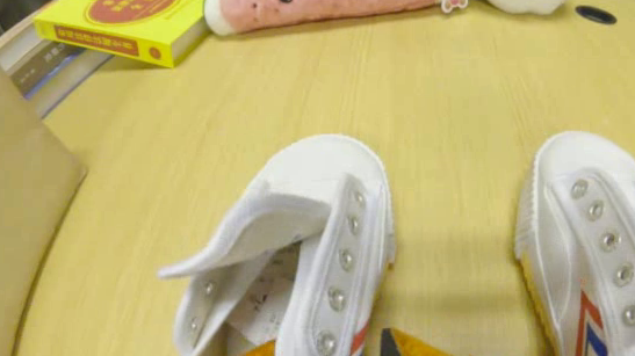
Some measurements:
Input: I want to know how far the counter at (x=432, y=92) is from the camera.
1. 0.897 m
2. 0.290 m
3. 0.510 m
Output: 2
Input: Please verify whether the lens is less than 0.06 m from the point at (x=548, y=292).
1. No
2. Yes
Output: 1
